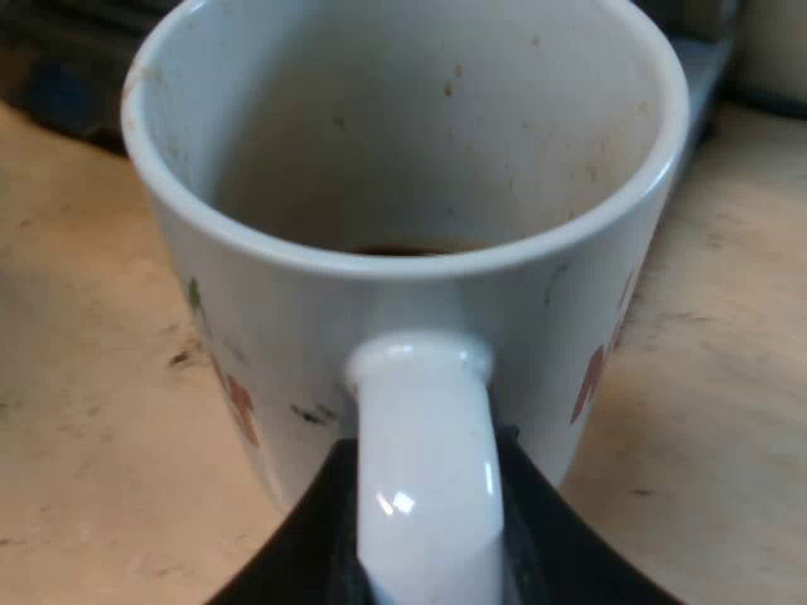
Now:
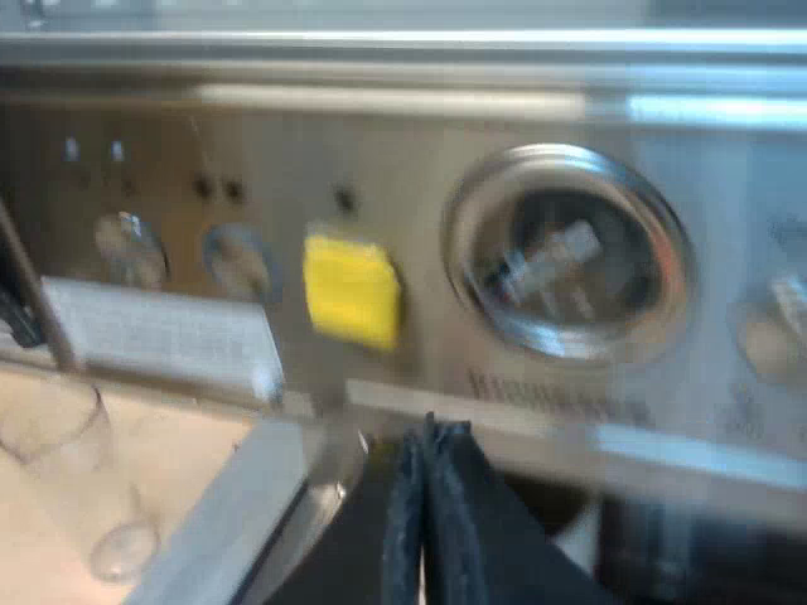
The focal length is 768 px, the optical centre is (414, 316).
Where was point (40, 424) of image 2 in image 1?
out of view
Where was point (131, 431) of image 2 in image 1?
out of view
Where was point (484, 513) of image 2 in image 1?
on the gripper
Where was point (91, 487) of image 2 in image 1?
out of view
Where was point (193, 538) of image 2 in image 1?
out of view
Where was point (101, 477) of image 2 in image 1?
out of view
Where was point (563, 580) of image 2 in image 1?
on the gripper
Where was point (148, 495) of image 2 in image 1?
out of view
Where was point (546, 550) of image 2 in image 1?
on the gripper
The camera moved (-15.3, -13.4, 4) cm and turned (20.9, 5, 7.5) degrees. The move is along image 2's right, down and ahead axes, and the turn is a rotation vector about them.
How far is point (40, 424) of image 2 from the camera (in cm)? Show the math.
Match in image 1: out of view, so can't triangulate
Estimated depth: about 41.5 cm
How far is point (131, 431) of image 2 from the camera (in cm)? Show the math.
Match in image 1: out of view, so can't triangulate
Estimated depth: about 54.7 cm
